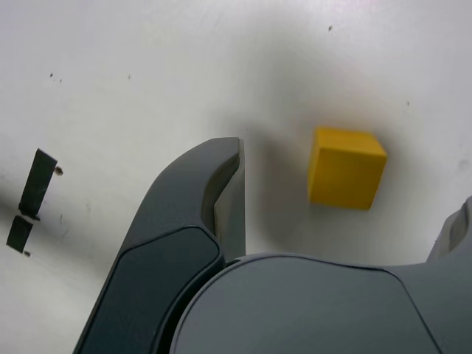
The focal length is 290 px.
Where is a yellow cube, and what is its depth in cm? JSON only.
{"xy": [348, 158], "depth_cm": 17.3}
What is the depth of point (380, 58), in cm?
17.5
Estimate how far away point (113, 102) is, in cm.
22.3
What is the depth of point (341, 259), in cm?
25.5
